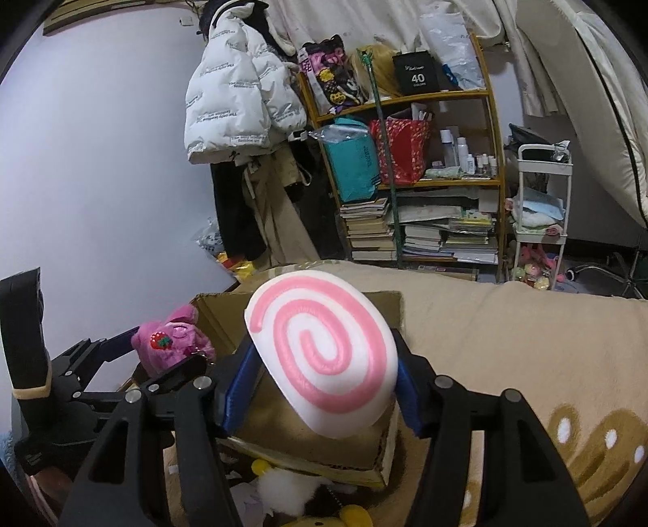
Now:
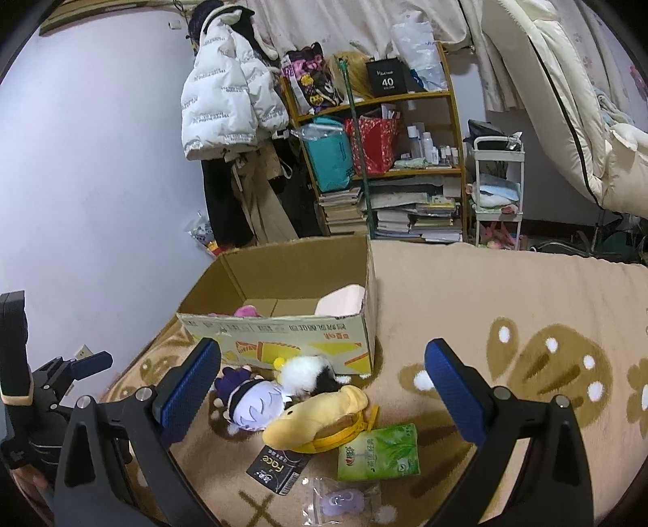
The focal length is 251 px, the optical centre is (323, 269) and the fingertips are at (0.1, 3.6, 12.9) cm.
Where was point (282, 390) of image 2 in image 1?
[262, 502]
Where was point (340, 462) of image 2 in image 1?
out of view
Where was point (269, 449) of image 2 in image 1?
out of view
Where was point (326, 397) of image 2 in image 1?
[322, 520]
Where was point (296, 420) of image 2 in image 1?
out of view
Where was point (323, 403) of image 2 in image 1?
out of view
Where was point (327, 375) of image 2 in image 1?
[323, 493]
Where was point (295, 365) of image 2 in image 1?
[278, 482]
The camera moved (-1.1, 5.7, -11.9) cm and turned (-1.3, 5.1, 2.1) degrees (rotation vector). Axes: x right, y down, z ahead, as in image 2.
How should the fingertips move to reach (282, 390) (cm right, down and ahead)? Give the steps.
In image 1: (262, 502)
Lens distortion: too large to triangulate
Estimated depth ≈ 25.6 cm
Right of the camera ≈ -4.5 cm
Down from the camera ≈ 13.6 cm
From the fingertips = (right, down, depth) − fingertips = (-4.5, 13.6, 25.6) − (0.1, 3.6, 12.9) = (-4.6, 10.0, 12.7) cm
Would closing now pinch that exact spot? no
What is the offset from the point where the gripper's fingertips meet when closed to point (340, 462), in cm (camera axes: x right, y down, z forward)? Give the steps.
In image 1: out of view, so can't triangulate
Estimated depth ≈ 17.8 cm
Right of the camera ≈ 1.6 cm
Down from the camera ≈ 17.6 cm
From the fingertips = (right, down, depth) − fingertips = (1.6, 17.6, 17.8) − (0.1, 3.6, 12.9) = (1.5, 14.0, 4.9) cm
Would closing now pinch that exact spot? no
